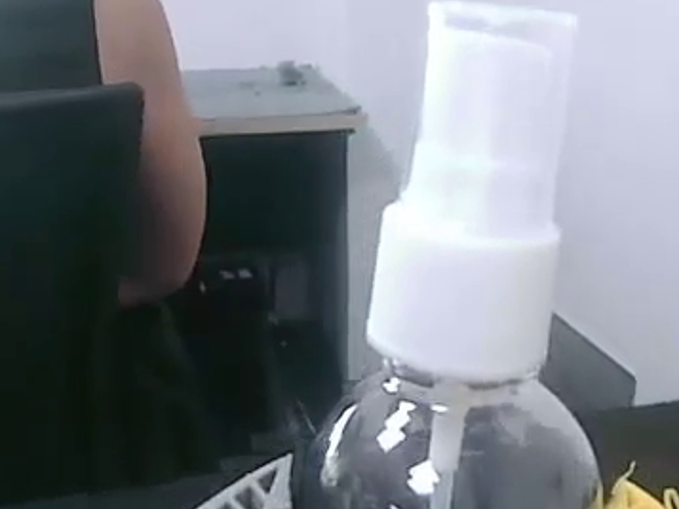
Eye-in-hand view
In the real scene, the upright capped bottle near 451,508 and the point at 514,287 are separated by 2.9 cm, point to point.
The estimated depth of the upright capped bottle near 451,508 from the camera is 10.5 cm.
A string stretched from the point at 617,29 to the point at 242,101 would measure 68.2 cm.
